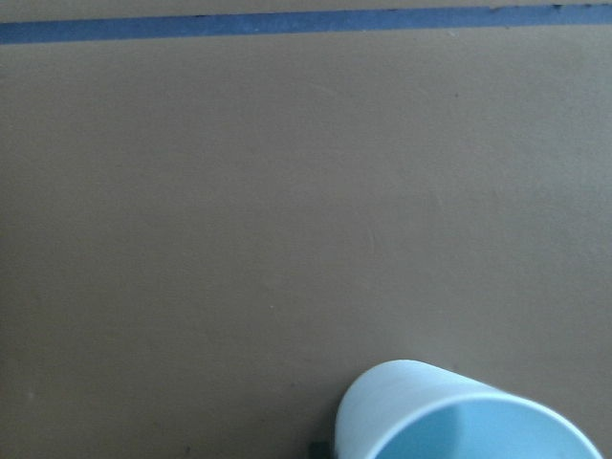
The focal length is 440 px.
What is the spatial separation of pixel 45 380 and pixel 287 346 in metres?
0.107

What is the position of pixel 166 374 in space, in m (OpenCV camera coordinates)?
(-0.061, 0.063, 0.195)

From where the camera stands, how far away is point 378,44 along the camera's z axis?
0.206m

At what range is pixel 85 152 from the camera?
0.654 feet

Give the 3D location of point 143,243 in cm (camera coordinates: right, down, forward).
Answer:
(-7.2, 0.5, 19.8)

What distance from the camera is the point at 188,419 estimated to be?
0.639 feet

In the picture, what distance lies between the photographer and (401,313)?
0.200 m

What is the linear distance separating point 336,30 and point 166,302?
14.6 cm

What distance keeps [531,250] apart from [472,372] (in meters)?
0.062

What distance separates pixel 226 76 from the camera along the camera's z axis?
20.3 centimetres

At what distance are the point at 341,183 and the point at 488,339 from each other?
97 mm

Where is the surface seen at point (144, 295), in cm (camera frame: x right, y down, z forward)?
(-7.1, 2.8, 19.7)

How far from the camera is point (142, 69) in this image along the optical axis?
0.202m

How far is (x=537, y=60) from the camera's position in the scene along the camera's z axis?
0.208m

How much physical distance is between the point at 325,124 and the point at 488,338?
12.2 centimetres

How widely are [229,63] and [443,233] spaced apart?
0.409 feet

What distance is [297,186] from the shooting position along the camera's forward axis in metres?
0.201

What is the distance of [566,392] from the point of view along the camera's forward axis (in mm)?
201
